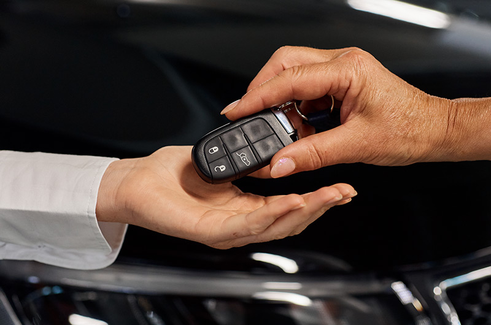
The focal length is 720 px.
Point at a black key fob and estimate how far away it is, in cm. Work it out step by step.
Location: (242, 145)
Edge pixels: (194, 168), (290, 123)
Size in pixels = sqrt((290 - 194)^2 + (168 - 123)^2) = 106 px
Physical size ≈ 6.8 cm
Distance = focal length * physical size / size in pixels = 720 * 6.8 / 106 = 46.2 cm
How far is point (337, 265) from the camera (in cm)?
54.6
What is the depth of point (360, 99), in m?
0.458
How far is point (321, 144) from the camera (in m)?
0.452
